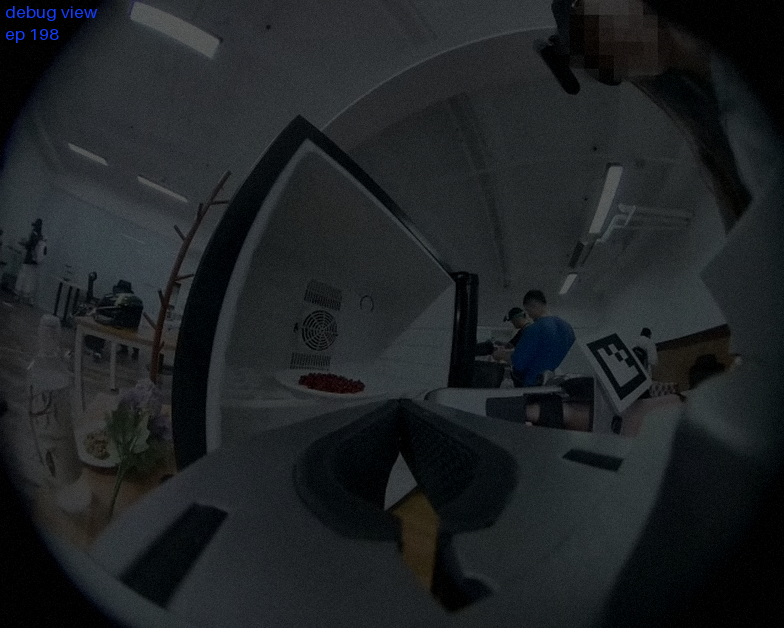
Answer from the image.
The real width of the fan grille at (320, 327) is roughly 7 cm.
